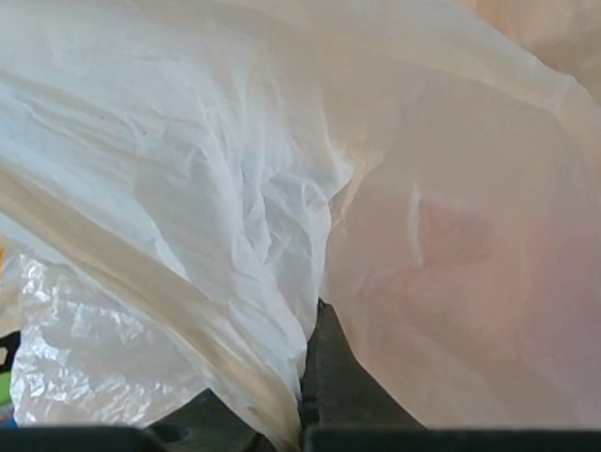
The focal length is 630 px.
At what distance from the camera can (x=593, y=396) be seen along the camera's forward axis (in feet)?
0.587

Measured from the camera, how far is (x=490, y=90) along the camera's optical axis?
17.5 centimetres

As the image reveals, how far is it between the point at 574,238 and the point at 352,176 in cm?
6.6

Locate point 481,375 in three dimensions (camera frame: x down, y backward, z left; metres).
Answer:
(0.044, -0.182, -0.053)

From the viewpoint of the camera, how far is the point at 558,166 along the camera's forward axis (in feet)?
0.571

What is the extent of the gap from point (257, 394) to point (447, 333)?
0.106 m

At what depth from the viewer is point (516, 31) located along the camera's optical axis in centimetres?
18.5

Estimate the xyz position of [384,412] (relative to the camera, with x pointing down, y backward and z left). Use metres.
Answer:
(0.025, -0.083, -0.011)

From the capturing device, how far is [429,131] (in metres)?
0.176

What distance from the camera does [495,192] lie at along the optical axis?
17.8cm

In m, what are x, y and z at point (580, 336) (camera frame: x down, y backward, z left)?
(0.032, -0.179, -0.082)

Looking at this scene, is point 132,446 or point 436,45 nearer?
point 132,446

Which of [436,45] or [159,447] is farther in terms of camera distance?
[436,45]

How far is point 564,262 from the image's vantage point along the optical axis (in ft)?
0.584

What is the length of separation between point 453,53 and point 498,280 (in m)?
0.066

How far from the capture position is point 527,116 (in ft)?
0.573

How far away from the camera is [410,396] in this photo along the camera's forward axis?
0.174m

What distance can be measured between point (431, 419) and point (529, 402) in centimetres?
3.1

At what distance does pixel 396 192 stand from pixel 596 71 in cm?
7.0

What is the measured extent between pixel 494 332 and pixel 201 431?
12.9cm

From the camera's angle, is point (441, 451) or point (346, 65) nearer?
point (441, 451)
